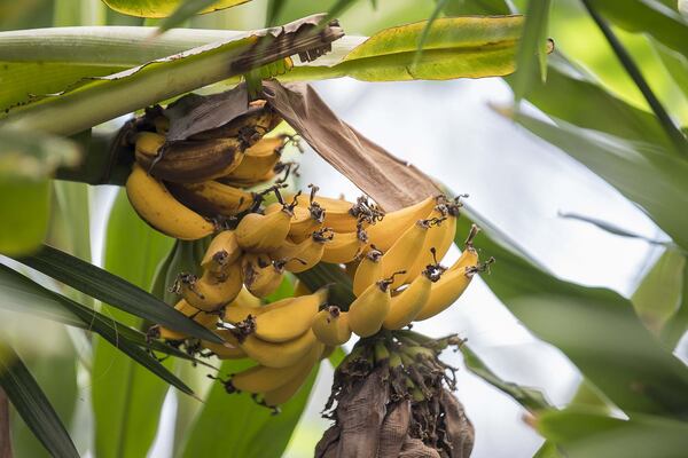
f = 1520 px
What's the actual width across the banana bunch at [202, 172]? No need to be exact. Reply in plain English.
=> I'd say 0.2 m.
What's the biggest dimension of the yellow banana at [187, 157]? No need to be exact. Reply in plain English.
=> Best guess, 0.1 m.
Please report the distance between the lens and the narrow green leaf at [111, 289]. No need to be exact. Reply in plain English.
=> It's about 1.5 m away.
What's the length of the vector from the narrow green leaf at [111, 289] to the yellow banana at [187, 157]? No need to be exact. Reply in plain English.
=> Roughly 0.2 m.
